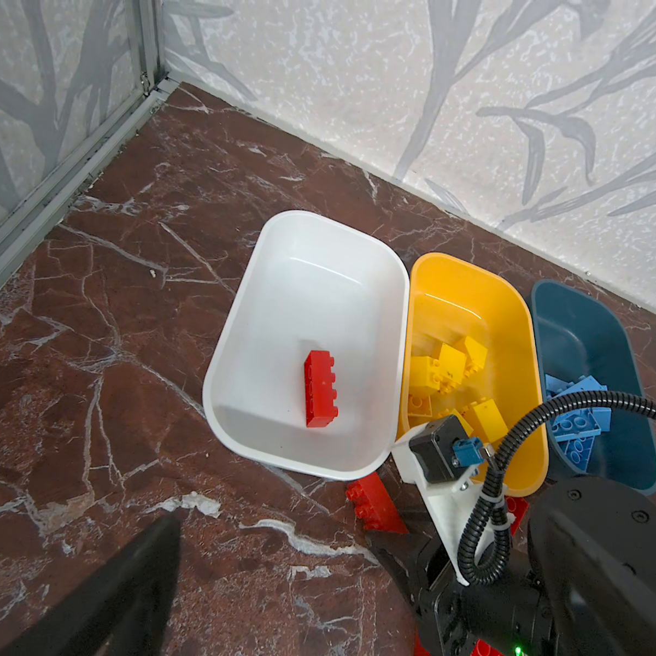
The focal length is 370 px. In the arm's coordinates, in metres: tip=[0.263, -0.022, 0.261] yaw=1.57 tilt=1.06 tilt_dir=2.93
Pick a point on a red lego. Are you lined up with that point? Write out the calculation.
Red lego: at (320, 376)
Going straight down, the gripper lands at: (245, 561)
Offset right in the image ≈ 0.044 m
Offset up in the image ≈ 0.141 m
Image right, in the arm's axes = (cos(yaw), sin(yaw)) = (cos(1.57), sin(1.57)) = (0.001, 1.000)
Image up, in the arm's axes = (-sin(yaw), cos(yaw)) = (-1.000, 0.001)
Move = offset right × image right + offset up × image up = 0.044 × (0.001, 1.000) + 0.141 × (-1.000, 0.001) = (-0.141, 0.044) m
New position = tip + move = (0.263, -0.022) + (-0.141, 0.044) = (0.122, 0.022) m
Distance to move = √((-0.141)² + 0.044²) = 0.148 m
Lined up (within 0.02 m)? 0.148 ≥ 0.02, so no
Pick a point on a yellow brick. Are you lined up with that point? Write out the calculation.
Yellow brick: at (484, 417)
Going straight down, the gripper lands at: (245, 561)
Offset right in the image ≈ 0.228 m
Offset up in the image ≈ 0.123 m
Image right, in the arm's axes = (cos(yaw), sin(yaw)) = (cos(1.57), sin(1.57)) = (0.001, 1.000)
Image up, in the arm's axes = (-sin(yaw), cos(yaw)) = (-1.000, 0.001)
Move = offset right × image right + offset up × image up = 0.228 × (0.001, 1.000) + 0.123 × (-1.000, 0.001) = (-0.123, 0.228) m
New position = tip + move = (0.263, -0.022) + (-0.123, 0.228) = (0.140, 0.206) m
Distance to move = √((-0.123)² + 0.228²) = 0.259 m
Lined up (within 0.02 m)? 0.259 ≥ 0.02, so no
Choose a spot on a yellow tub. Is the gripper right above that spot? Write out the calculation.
Yellow tub: at (462, 302)
Going straight down, the gripper lands at: (245, 561)
Offset right in the image ≈ 0.239 m
Offset up in the image ≈ 0.279 m
Image right, in the arm's axes = (cos(yaw), sin(yaw)) = (cos(1.57), sin(1.57)) = (0.001, 1.000)
Image up, in the arm's axes = (-sin(yaw), cos(yaw)) = (-1.000, 0.001)
Move = offset right × image right + offset up × image up = 0.239 × (0.001, 1.000) + 0.279 × (-1.000, 0.001) = (-0.279, 0.239) m
New position = tip + move = (0.263, -0.022) + (-0.279, 0.239) = (-0.016, 0.217) m
Distance to move = √((-0.279)² + 0.239²) = 0.367 m
Lined up (within 0.02 m)? 0.367 ≥ 0.02, so no
